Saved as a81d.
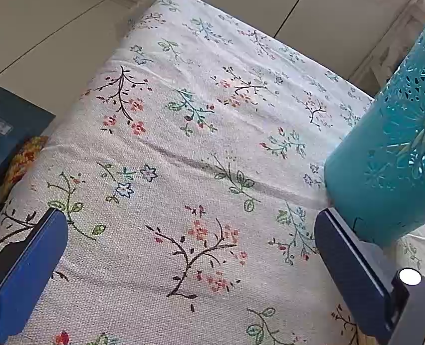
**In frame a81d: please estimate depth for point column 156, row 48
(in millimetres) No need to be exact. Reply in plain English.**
Depth: 229 millimeters.

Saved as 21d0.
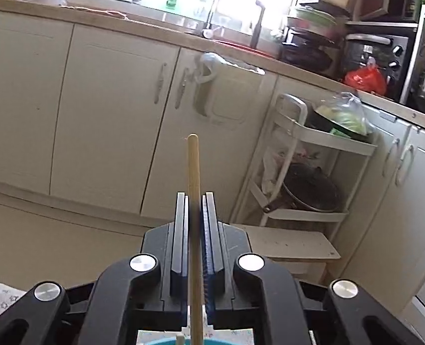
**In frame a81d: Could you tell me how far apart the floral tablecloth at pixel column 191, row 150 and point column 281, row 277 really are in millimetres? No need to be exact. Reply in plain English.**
Straight line: 94 millimeters.

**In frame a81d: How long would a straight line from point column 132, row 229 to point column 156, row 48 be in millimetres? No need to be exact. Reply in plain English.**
It comes to 154 millimeters.

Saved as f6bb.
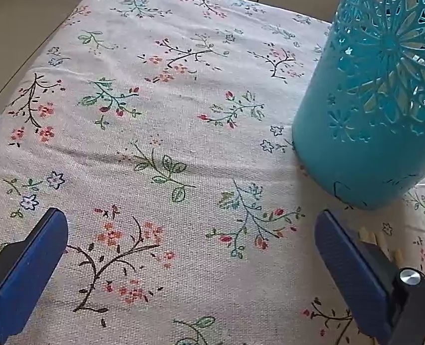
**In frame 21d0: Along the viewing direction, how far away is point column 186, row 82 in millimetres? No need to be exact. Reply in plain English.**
About 1006 millimeters.

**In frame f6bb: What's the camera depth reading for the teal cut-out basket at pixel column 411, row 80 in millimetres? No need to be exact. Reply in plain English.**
Approximately 110 millimeters.

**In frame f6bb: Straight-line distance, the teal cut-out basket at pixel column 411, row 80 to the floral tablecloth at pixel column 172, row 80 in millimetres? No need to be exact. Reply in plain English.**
The distance is about 153 millimeters.

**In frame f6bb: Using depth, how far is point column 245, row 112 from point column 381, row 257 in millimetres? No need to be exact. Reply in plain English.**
About 146 millimeters apart.

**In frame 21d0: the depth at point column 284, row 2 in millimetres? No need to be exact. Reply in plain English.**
About 1472 millimeters from the camera.

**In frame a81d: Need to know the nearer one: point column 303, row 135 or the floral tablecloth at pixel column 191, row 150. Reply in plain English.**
The floral tablecloth at pixel column 191, row 150, it seems.

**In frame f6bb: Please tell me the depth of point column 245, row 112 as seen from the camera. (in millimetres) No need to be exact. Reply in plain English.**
Roughly 208 millimeters from the viewpoint.

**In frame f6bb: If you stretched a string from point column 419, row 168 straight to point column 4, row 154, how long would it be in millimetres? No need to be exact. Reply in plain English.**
~227 millimeters

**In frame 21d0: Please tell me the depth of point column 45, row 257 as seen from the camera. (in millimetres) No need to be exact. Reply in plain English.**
That's 909 millimeters.

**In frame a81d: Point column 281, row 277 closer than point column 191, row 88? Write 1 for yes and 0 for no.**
1

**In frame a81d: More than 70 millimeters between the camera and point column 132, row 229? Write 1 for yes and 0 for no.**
1

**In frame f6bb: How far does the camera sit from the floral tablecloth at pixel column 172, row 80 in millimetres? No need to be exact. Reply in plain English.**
I'd say 206 millimeters.

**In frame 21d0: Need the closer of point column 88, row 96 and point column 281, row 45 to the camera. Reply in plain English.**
Point column 88, row 96 is the nearer one.

